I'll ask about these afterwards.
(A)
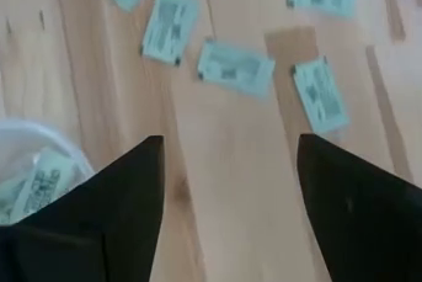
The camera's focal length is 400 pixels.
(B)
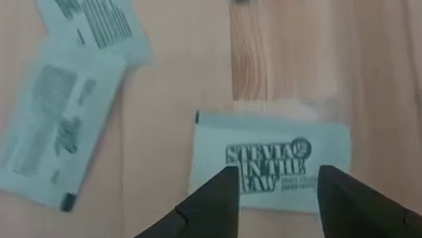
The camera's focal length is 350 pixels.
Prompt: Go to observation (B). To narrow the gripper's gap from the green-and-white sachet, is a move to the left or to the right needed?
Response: left

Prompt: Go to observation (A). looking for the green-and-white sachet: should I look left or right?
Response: right

